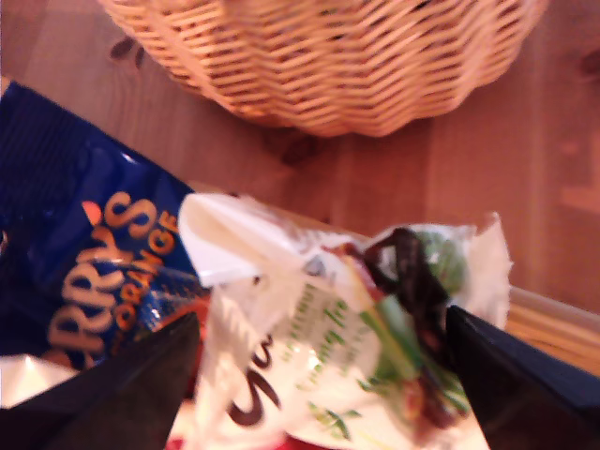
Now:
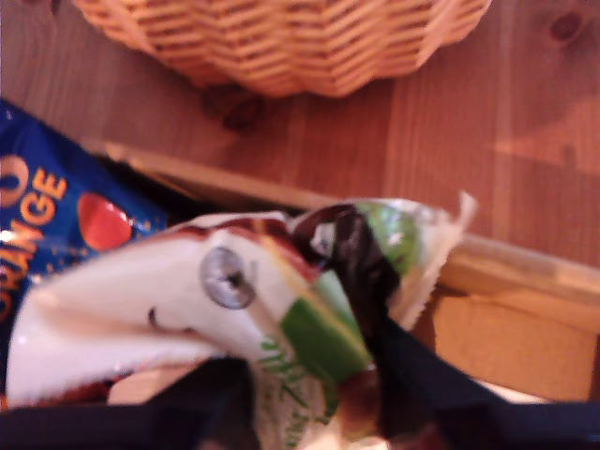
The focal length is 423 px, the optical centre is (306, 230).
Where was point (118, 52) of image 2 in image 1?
[191, 101]
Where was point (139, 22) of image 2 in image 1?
[218, 86]
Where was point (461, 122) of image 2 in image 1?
[495, 154]
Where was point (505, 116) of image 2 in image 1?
[537, 148]
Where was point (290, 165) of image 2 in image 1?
[339, 195]
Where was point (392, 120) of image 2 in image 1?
[431, 153]
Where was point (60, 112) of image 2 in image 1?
[145, 153]
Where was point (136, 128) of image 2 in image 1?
[208, 165]
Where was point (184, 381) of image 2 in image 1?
on the gripper
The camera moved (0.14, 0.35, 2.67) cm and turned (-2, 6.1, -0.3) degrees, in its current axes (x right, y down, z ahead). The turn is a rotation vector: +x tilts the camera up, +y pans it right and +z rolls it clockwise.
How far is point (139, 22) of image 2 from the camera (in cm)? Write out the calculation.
Same point in image 1: (218, 86)
Lens distortion: small
With the camera's turn undone = (218, 86) rotated by (2, -6.1, 0.3) degrees = (169, 64)
Shift in y = 64 - 22 = 42 px
Pixels from centre = 64 - 230 = -166 px
Depth = (focal length · move down - pixels from centre · move ahead) / shift = (423 · 0.35 - (-166) · 2.67) / 42 = (148.05 - (-443.22)) / 42 = 591.27 / 42 = 14.1 cm
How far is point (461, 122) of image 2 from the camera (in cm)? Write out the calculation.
Same point in image 1: (495, 154)
Lens distortion: small
With the camera's turn undone = (495, 154) rotated by (2, -6.1, 0.3) degrees = (445, 143)
Shift in y = 143 - 122 = 21 px
Pixels from centre = 143 - 230 = -87 px
Depth = (focal length · move down - pixels from centre · move ahead) / shift = (423 · 0.35 - (-87) · 2.67) / 21 = (148.05 - (-232.29)) / 21 = 380.34 / 21 = 18.1 cm
